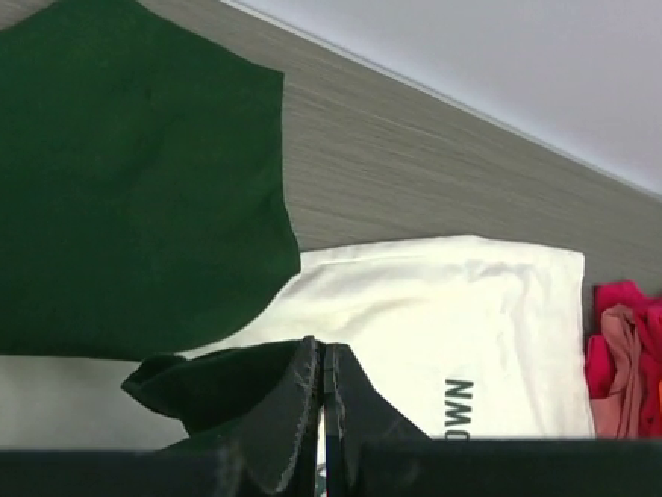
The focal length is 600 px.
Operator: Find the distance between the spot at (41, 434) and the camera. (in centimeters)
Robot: 31.3 cm.
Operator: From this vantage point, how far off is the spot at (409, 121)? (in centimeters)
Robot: 52.5 cm.
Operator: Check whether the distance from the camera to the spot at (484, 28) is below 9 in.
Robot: No.
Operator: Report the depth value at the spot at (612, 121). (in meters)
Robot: 0.607 m.
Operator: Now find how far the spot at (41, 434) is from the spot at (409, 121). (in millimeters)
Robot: 372 mm.
